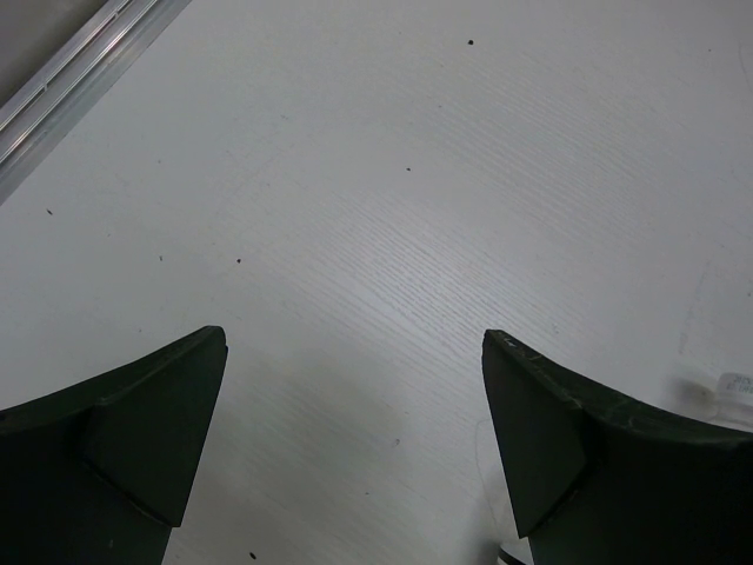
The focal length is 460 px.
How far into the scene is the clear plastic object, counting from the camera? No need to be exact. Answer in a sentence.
Looking through the camera, the clear plastic object is about 24 centimeters away.
